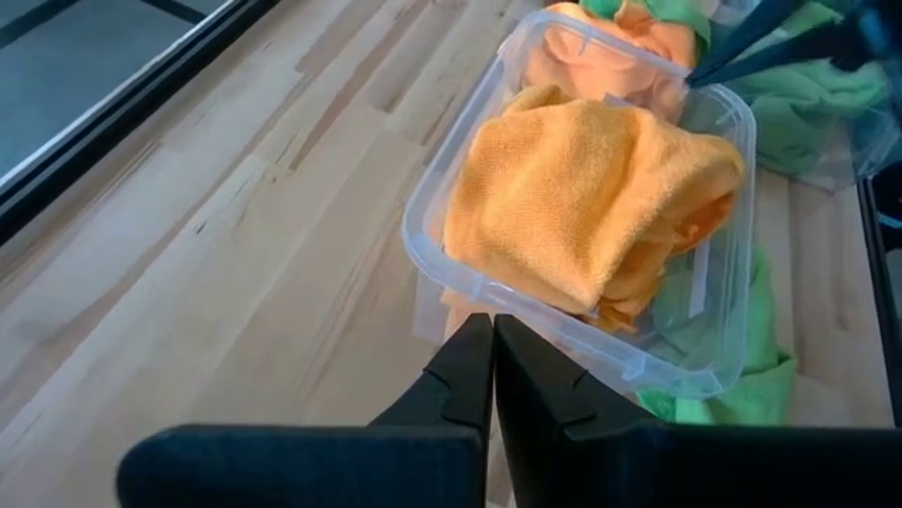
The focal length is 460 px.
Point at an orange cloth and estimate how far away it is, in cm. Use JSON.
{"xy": [594, 192], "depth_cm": 24.2}
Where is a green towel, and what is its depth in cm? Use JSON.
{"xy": [753, 404], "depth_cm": 33.8}
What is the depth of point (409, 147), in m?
0.450
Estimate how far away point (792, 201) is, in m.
0.525
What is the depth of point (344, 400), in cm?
32.4
